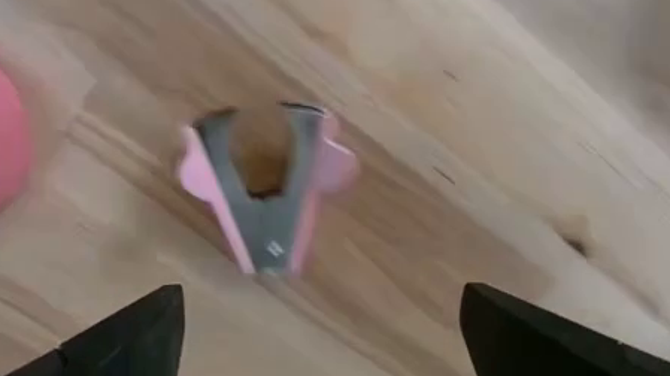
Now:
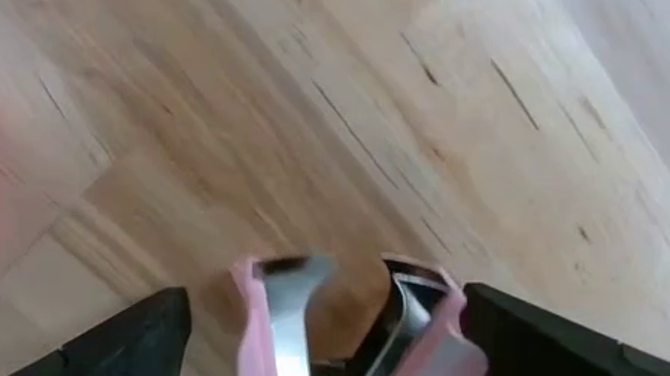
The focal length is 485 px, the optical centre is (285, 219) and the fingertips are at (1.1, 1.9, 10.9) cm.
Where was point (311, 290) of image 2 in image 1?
[230, 130]
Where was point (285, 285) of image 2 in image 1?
[213, 131]
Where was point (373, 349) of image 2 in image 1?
[285, 168]
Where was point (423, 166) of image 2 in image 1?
[309, 45]
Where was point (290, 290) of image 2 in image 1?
[216, 133]
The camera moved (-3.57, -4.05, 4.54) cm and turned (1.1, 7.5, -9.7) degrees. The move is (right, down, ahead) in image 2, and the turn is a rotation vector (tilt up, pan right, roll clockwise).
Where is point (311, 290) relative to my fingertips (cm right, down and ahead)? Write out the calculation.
Match in image 1: (230, 130)
Lens distortion: small
Without the rotation = (230, 130) rotated by (-1.1, -7.5, 9.7) degrees = (180, 124)
Parallax in y = 124 − 290 = -166 px
Pixels from centre = 124 − 219 = -95 px
Depth = (focal length × move down − pixels from centre × move ahead) ÷ parallax = (485 × (-4.05) − (-95) × 4.54) ÷ (-166) = (-1964.25 − (-431.3)) ÷ (-166) = -1532.95 ÷ (-166) = 9.2 cm
Right of the camera = (x − centre x) × depth ÷ focal length = (311 − 285) × 9.2 ÷ 485 = 0.5 cm
Down from the camera = (y − centre y) × depth ÷ focal length = (290 − 219) × 9.2 ÷ 485 = 1.3 cm
From the fingertips = (right, down, depth) − fingertips = (0.5, 1.3, 9.2) − (1.1, 1.9, 10.9) = (-0.6, -0.6, -1.7) cm
Is that point where the fingertips would close? maybe
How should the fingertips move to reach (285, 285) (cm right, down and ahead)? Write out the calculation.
Match in image 1: (213, 131)
Lens distortion: small
Without the rotation = (213, 131) rotated by (-1.1, -7.5, 9.7) degrees = (163, 122)
Parallax in y = 122 − 285 = -163 px
Pixels from centre = 122 − 219 = -97 px
Depth = (focal length × move down − pixels from centre × move ahead) ÷ parallax = (485 × (-4.05) − (-97) × 4.54) ÷ (-163) = (-1964.25 − (-440.38)) ÷ (-163) = -1523.87 ÷ (-163) = 9.3 cm
Right of the camera = (x − centre x) × depth ÷ focal length = (285 − 285) × 9.3 ÷ 485 = 0.0 cm
Down from the camera = (y − centre y) × depth ÷ focal length = (285 − 219) × 9.3 ÷ 485 = 1.3 cm
From the fingertips = (right, down, depth) − fingertips = (0.0, 1.3, 9.3) − (1.1, 1.9, 10.9) = (-1.1, -0.6, -1.6) cm
Is that point where the fingertips would close? maybe
